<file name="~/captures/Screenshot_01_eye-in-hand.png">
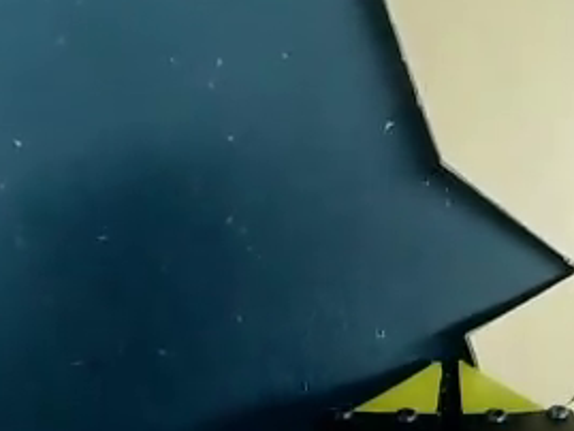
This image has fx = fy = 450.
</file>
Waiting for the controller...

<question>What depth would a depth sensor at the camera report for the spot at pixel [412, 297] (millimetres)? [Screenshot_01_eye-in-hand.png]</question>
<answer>110 millimeters</answer>
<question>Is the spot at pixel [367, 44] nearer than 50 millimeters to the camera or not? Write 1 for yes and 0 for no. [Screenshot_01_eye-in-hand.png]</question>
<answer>0</answer>
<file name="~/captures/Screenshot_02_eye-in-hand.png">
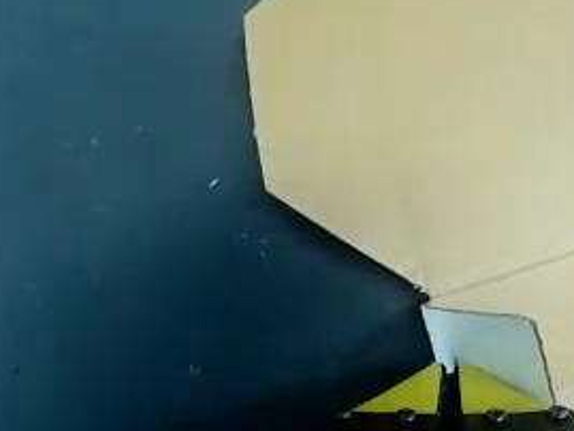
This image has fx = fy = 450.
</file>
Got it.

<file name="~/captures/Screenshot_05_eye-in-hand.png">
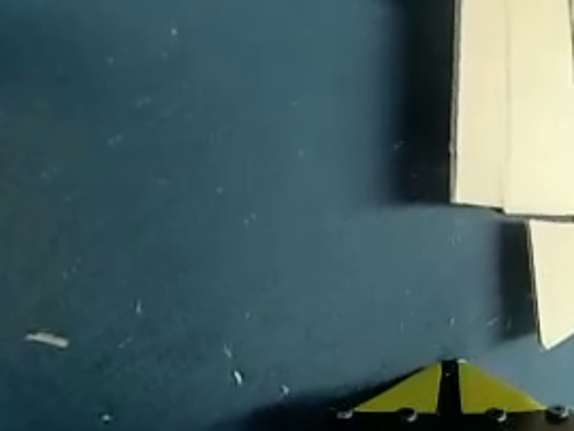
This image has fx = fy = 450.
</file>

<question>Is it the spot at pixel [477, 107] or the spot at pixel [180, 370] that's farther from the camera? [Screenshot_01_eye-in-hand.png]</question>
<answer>the spot at pixel [477, 107]</answer>
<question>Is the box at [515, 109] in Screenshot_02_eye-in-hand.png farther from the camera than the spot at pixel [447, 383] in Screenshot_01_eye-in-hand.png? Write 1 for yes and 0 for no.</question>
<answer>1</answer>
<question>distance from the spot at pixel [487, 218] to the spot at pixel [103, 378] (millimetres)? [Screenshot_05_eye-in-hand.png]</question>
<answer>96 millimeters</answer>
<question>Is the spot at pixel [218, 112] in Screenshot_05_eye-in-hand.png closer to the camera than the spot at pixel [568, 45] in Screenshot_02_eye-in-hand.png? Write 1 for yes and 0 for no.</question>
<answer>1</answer>
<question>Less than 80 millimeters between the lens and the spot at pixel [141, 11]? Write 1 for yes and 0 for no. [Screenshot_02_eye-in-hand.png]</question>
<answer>0</answer>
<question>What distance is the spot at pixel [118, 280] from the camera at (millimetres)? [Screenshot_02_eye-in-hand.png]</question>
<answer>135 millimeters</answer>
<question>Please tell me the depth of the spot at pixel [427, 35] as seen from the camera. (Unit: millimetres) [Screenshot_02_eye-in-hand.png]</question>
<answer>145 millimeters</answer>
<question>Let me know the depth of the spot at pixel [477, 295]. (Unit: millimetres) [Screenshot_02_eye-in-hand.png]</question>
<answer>121 millimeters</answer>
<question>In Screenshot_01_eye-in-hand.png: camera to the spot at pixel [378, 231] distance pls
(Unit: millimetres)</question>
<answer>114 millimeters</answer>
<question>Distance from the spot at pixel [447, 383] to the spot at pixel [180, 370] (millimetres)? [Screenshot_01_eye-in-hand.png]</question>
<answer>63 millimeters</answer>
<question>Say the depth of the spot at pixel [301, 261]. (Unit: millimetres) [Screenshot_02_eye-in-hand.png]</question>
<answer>130 millimeters</answer>
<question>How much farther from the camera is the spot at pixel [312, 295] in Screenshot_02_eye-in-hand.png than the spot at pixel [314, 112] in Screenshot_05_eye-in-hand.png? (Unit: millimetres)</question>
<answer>43 millimeters</answer>
